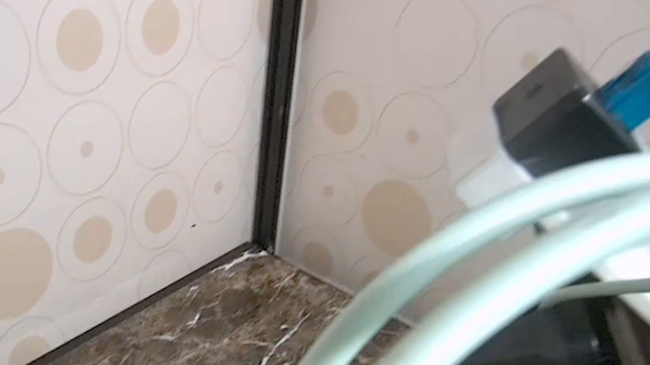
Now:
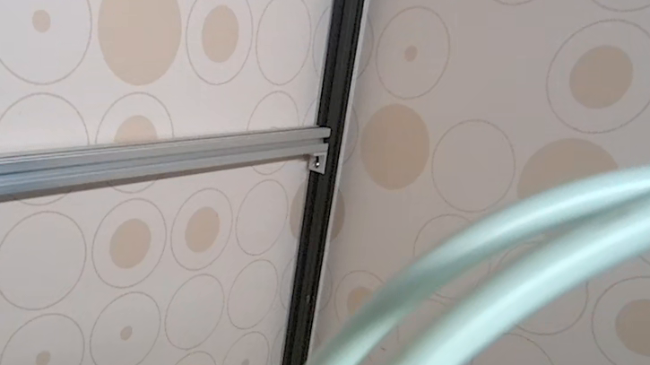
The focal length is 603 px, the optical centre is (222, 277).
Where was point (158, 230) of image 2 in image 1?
[110, 25]
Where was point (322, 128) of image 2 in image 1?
out of view
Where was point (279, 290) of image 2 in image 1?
[249, 102]
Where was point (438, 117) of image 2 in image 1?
out of view
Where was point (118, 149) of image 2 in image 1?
out of view
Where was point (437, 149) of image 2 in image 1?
out of view
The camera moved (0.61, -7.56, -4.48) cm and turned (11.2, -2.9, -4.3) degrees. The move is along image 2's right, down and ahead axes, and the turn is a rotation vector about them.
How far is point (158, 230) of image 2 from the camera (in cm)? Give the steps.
In image 1: (110, 25)
Lens distortion: small, but non-square pixels can throw off triangulation
Estimated depth ≈ 72.9 cm
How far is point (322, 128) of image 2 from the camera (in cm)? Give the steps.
In image 1: out of view, so can't triangulate
Estimated depth ≈ 83.8 cm
